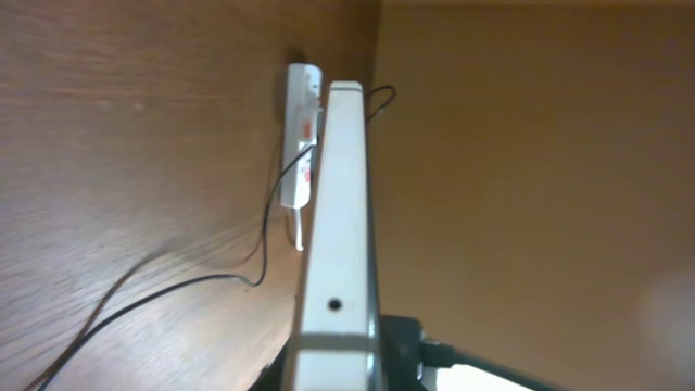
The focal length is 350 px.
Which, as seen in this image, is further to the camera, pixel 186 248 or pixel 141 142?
pixel 186 248

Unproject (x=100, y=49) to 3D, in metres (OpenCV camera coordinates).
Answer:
(-0.174, -0.103, 0.245)

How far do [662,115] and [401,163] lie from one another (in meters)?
0.505

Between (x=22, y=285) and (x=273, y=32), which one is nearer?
(x=22, y=285)

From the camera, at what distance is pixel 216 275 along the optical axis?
0.415 m

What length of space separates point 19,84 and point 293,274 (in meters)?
0.475

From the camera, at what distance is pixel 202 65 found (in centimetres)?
33.6

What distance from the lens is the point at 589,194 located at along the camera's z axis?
70.4 cm

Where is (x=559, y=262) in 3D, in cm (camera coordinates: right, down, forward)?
(45.3, 14.1, 74.8)

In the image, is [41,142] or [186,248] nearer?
[41,142]

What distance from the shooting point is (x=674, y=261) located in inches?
26.20

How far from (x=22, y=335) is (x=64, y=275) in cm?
4.2

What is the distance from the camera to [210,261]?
40.0 cm

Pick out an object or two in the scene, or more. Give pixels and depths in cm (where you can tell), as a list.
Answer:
- phone (339, 217)
- socket (301, 141): 48.7 cm

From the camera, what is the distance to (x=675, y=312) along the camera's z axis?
26.70 inches

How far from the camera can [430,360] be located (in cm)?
23.8

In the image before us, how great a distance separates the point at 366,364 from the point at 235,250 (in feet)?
1.333

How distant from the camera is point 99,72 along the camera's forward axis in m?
0.248
